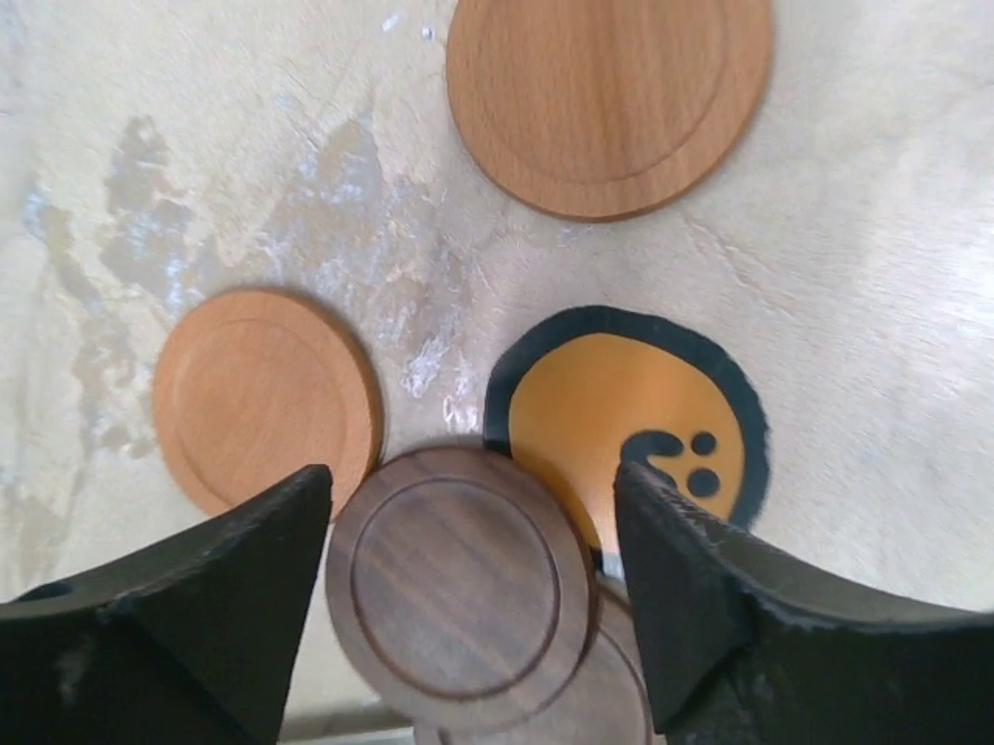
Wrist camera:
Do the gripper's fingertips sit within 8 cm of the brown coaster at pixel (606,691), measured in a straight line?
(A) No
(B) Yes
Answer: (A)
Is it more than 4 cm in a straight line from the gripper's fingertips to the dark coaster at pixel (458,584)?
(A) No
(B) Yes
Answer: (B)
